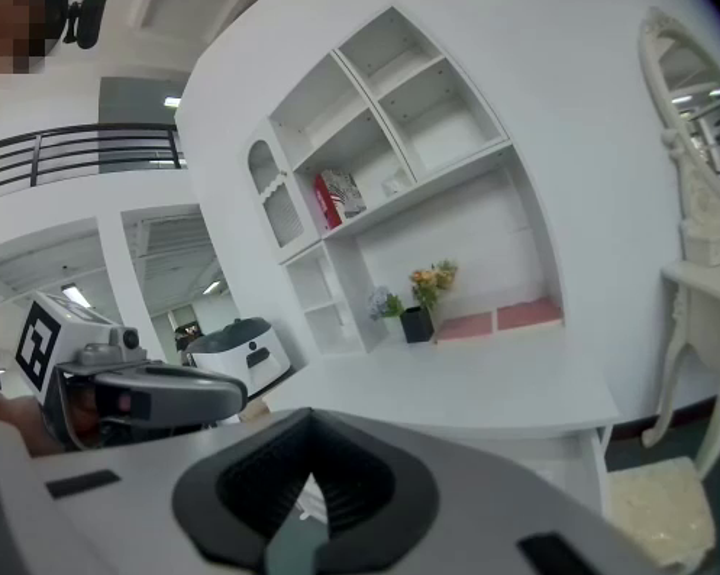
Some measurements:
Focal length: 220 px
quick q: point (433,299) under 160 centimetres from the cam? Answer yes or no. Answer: yes
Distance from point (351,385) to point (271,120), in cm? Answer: 117.2 centimetres
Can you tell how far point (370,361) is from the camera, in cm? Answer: 82.6 centimetres
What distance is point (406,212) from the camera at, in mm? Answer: 929 millimetres
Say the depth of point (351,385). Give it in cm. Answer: 67.9 centimetres
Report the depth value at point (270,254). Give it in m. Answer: 1.387 metres
